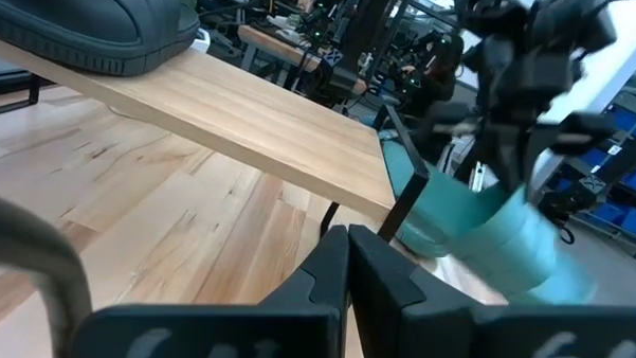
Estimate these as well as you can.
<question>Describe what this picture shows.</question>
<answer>A black gripper is in front of a light wooden board with black metal supports and a black shoe-like object on it, while a blurry dark robotic arm is beside teal objects on the right in a cluttered workspace.</answer>
<question>What's the camera's distance to the plank at pixel (264, 111)?</question>
<answer>11.5 in</answer>
<question>Depth-wise, which is further back, point (105, 28) or point (339, 66)?</question>
<answer>Point (339, 66)</answer>
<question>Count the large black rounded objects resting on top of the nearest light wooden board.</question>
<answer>There is one large black rounded object on the board.</answer>
<question>What is the distance between the camera and point (255, 50)?</question>
<answer>78.9 in</answer>
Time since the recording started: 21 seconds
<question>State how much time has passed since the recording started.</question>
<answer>21 seconds have passed since the recording started.</answer>
<question>Straight-line distance, point (255, 50) to the plank at pixel (264, 111)?</question>
<answer>73.8 in</answer>
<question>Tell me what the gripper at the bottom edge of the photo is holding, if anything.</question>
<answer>The gripper at the bottom edge doesn't appear to be holding anything.</answer>
